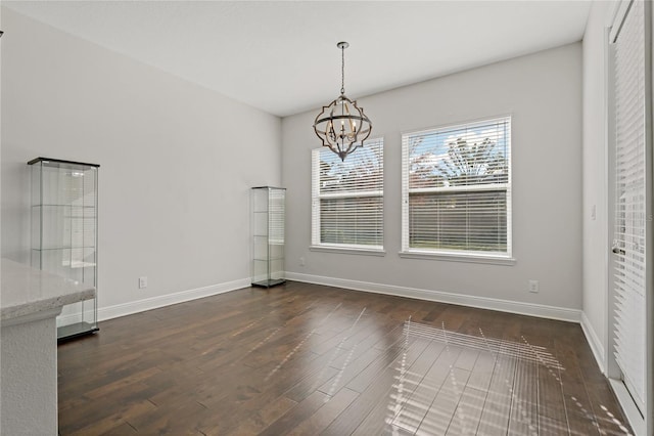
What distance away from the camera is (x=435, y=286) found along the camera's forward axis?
425cm

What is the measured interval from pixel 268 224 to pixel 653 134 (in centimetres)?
456

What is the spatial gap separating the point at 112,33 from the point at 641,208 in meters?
4.38

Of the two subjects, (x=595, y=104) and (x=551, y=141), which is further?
(x=551, y=141)

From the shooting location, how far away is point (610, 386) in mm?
2111

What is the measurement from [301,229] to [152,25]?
3.43 metres

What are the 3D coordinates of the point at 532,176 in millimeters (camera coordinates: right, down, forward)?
(2276, -458, 3654)

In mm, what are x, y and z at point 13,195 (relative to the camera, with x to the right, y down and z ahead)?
(-2763, -194, 2916)

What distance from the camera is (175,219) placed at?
4.21 metres

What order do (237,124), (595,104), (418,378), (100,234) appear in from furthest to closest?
1. (237,124)
2. (100,234)
3. (595,104)
4. (418,378)

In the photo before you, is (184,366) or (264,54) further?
(264,54)

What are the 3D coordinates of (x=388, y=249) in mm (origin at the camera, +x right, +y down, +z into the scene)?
(871, 439, 4656)

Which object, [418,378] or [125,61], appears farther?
[125,61]

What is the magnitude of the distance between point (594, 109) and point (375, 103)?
2669mm

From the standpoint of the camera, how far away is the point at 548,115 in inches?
140

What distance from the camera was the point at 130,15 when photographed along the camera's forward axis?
2.97m

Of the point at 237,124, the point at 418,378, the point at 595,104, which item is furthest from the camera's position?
the point at 237,124

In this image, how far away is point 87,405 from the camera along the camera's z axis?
1.90 metres

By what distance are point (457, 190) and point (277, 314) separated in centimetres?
264

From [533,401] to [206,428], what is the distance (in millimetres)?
1872

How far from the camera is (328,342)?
2.90 meters

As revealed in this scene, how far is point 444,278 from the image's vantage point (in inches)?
165

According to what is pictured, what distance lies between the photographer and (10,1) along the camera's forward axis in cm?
278
